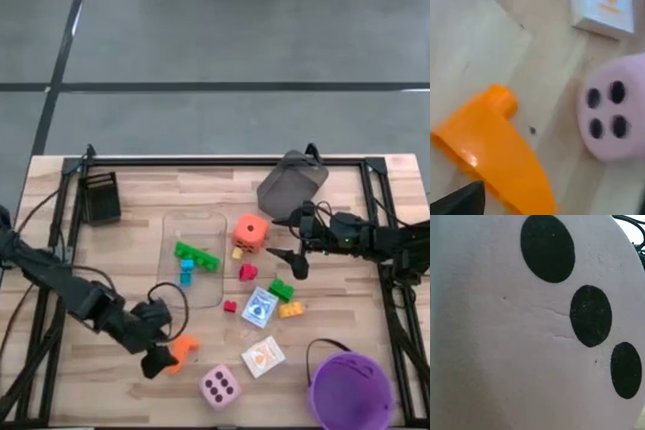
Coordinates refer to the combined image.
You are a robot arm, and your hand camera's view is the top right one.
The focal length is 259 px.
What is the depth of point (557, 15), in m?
0.224
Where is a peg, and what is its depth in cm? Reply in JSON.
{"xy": [494, 159], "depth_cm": 15.6}
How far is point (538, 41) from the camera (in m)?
0.212
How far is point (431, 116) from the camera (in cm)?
16.5
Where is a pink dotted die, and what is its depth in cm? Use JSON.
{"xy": [641, 103], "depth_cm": 17.7}
